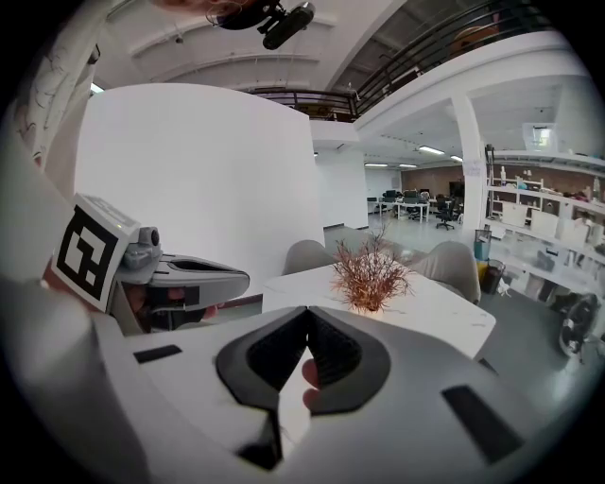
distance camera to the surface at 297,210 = 132.9 cm.
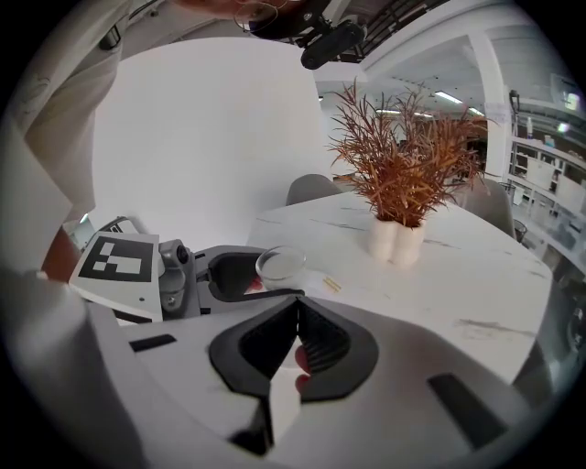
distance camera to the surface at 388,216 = 19.0 cm.
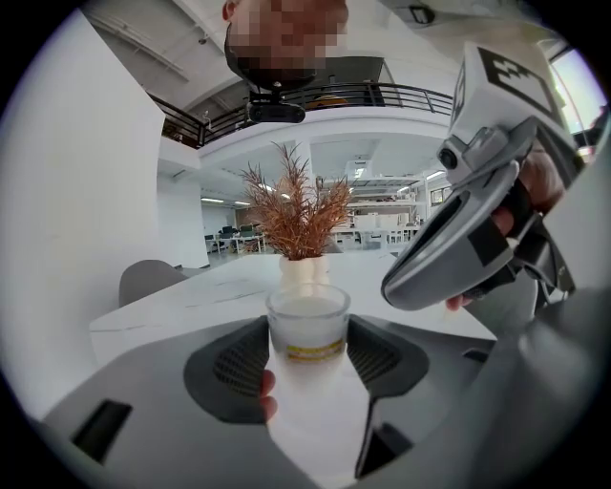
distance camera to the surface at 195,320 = 20.4 cm.
